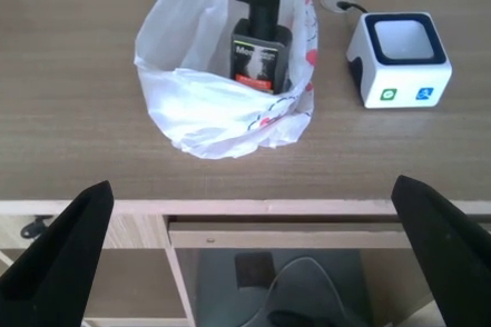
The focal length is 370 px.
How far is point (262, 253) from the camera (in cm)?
113.8
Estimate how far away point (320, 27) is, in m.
0.58
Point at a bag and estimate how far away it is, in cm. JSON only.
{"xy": [221, 118], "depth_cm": 39.0}
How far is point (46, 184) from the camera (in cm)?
40.9
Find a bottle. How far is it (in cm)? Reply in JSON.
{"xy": [259, 37], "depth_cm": 39.0}
